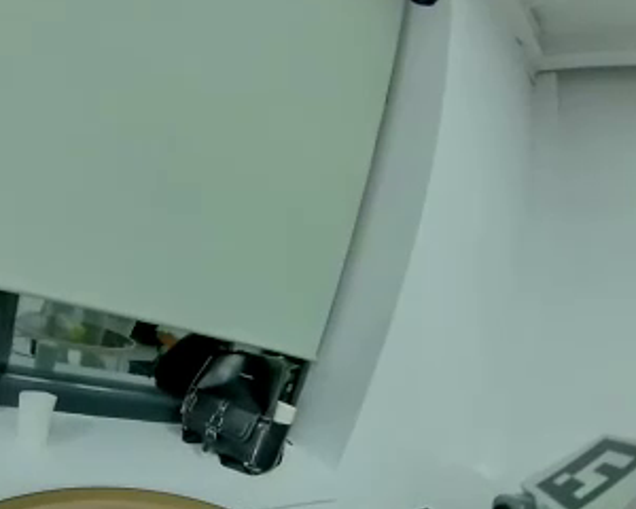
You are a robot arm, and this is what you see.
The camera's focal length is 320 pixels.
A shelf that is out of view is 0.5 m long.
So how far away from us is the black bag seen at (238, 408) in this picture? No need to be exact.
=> 67 cm
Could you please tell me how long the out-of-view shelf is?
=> The shelf is 0.5 m long.
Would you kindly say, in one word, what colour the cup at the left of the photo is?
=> White
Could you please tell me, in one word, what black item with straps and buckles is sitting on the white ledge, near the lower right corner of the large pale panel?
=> Bag
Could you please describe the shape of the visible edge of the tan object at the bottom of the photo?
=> A smooth, rounded curve
